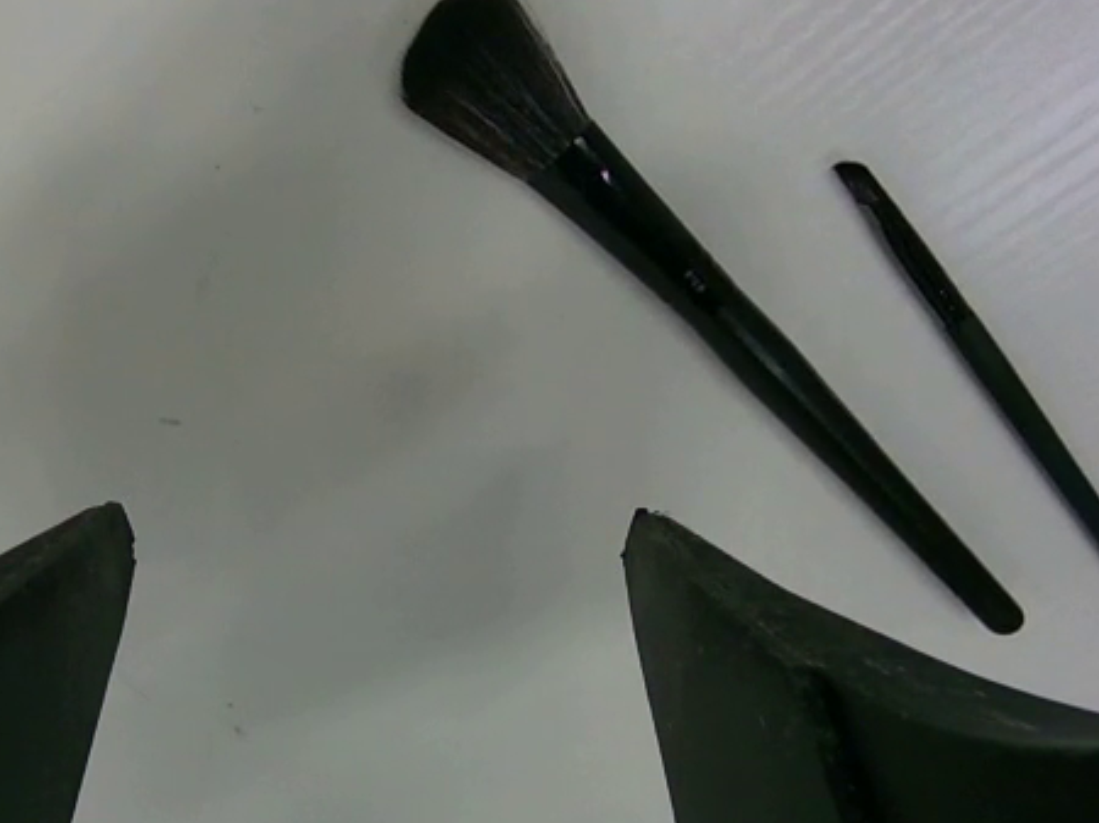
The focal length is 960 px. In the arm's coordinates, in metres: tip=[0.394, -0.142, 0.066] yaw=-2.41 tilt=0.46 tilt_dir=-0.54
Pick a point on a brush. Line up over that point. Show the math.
Brush: pixel (484, 76)
Where the gripper would land: (423, 388)
Error right in the picture: about 0.012 m
Error up in the picture: about 0.063 m
Picture right, in the arm's axes = (cos(yaw), sin(yaw)) = (cos(-2.41), sin(-2.41)) = (-0.744, -0.668)
Picture up, in the arm's axes = (-sin(yaw), cos(yaw)) = (0.668, -0.744)
Move = error right * picture right + error up * picture up = 0.012 * (-0.744, -0.668) + 0.063 * (0.668, -0.744) = (0.033, -0.055) m
New position = tip + move = (0.394, -0.142) + (0.033, -0.055) = (0.427, -0.197) m
Length of the move = sqrt(0.033^2 + (-0.055)^2) = 0.064 m
Already lined up (within 0.02 m)? 0.064 >= 0.02, so no
